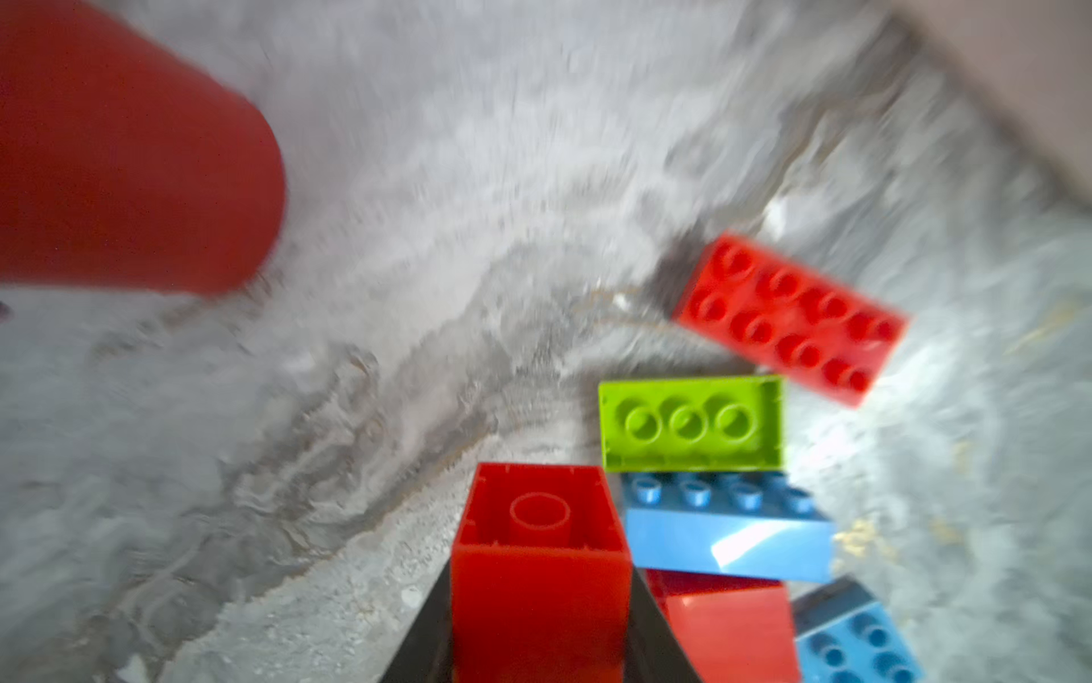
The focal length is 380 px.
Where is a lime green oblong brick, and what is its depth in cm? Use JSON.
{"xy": [673, 425], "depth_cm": 14.4}
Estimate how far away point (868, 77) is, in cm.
13.3
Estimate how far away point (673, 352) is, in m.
0.15
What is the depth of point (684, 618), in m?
0.13
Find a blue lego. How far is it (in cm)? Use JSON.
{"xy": [729, 522], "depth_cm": 12.4}
